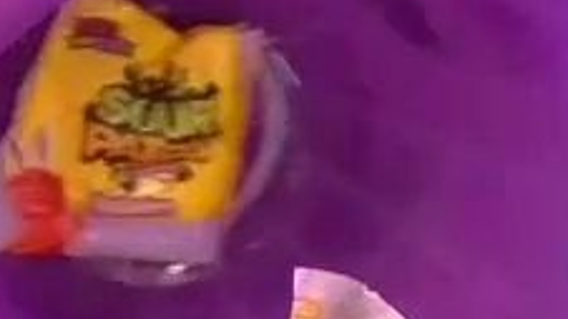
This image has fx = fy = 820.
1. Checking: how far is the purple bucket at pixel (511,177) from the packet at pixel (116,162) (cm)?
10.4 cm.
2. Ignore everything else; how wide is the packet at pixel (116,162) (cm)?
6.2 cm.
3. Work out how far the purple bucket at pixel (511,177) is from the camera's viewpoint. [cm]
18.1 cm.
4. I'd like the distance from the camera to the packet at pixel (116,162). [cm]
22.1 cm.
